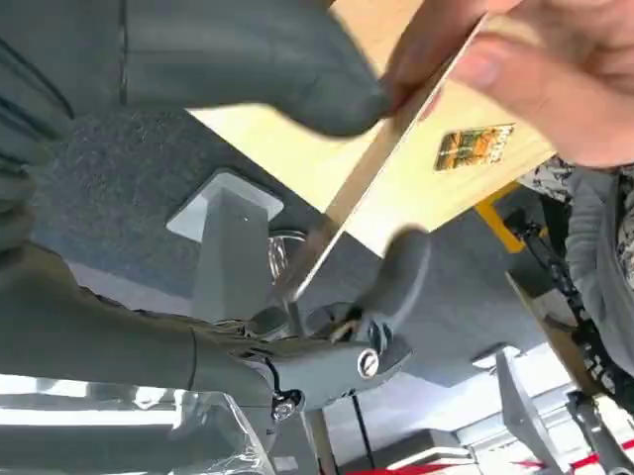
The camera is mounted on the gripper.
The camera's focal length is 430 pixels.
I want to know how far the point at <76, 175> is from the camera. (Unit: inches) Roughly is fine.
50 inches
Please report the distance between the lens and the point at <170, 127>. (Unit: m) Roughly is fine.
1.23 meters
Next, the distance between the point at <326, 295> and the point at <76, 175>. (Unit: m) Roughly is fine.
1.24 meters
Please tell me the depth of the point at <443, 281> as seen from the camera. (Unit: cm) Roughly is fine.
225 centimeters
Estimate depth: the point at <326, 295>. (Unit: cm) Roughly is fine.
213 centimeters
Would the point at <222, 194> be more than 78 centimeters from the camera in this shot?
Yep
